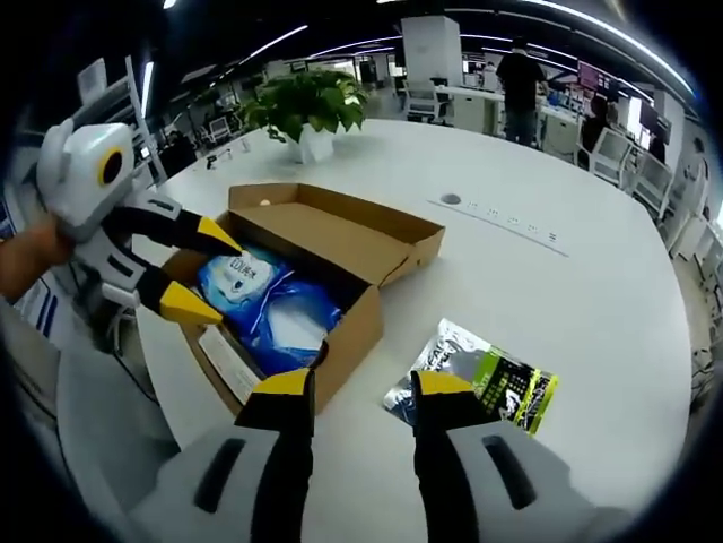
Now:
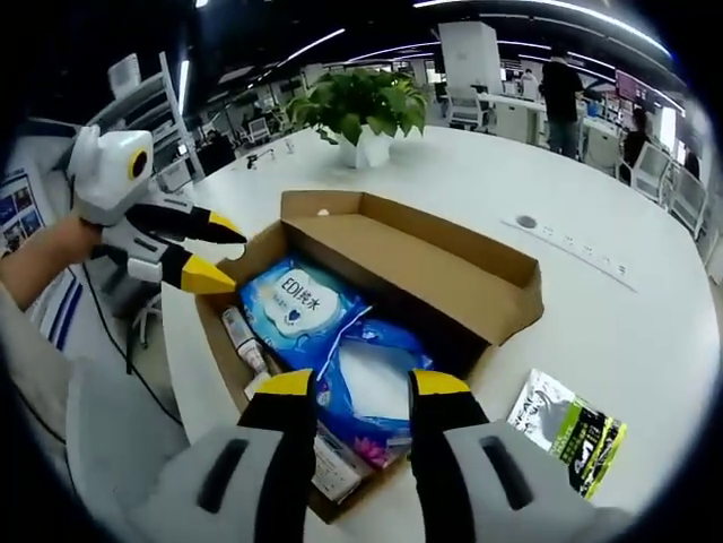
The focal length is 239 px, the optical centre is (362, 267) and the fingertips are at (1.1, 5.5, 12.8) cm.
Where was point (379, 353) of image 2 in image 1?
[294, 302]
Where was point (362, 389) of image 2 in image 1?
[280, 329]
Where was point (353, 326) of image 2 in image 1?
[278, 285]
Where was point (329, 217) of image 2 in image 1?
[270, 206]
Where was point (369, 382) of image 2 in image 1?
[286, 324]
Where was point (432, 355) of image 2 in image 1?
[332, 300]
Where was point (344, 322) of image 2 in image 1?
[272, 283]
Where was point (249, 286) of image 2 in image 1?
[205, 268]
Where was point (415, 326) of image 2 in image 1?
[322, 280]
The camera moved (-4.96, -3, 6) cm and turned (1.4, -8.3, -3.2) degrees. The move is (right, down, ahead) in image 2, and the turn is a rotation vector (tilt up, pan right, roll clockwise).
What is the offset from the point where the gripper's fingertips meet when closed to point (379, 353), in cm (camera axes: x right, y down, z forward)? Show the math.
In image 1: (294, 302)
Lens distortion: too large to triangulate
Depth by eye ≈ 19.2 cm
Right of the camera ≈ 1.4 cm
Down from the camera ≈ 7.3 cm
From the fingertips = (right, down, depth) - fingertips = (1.4, 7.3, 19.2) - (1.1, 5.5, 12.8) = (0.3, 1.8, 6.4) cm
Between the fingers? no
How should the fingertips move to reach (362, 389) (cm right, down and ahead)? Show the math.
In image 1: (280, 329)
Lens distortion: too large to triangulate
Depth by eye ≈ 16.7 cm
Right of the camera ≈ 0.0 cm
Down from the camera ≈ 9.5 cm
From the fingertips = (right, down, depth) - fingertips = (0.0, 9.5, 16.7) - (1.1, 5.5, 12.8) = (-1.1, 4.0, 3.9) cm
Between the fingers? no
